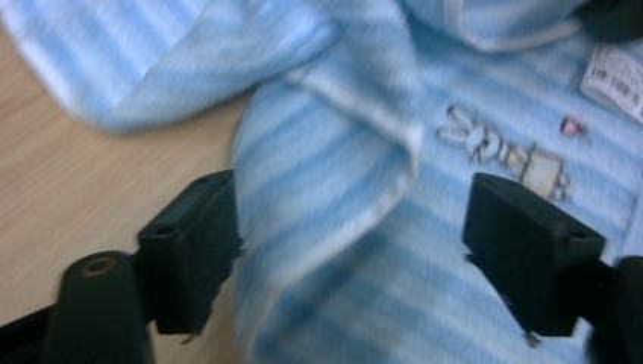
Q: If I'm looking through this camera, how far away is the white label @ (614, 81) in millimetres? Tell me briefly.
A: The depth is 156 millimeters.
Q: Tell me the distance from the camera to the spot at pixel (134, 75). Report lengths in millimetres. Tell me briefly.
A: The spot at pixel (134, 75) sits about 154 millimeters away.
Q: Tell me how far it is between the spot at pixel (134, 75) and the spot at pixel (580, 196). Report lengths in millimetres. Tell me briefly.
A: Roughly 210 millimeters.
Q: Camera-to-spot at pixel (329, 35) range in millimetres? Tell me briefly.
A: Estimated at 136 millimeters.
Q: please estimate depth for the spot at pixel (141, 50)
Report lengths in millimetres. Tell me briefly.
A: The depth is 158 millimeters.
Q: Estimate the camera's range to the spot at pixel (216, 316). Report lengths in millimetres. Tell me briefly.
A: That's 126 millimeters.
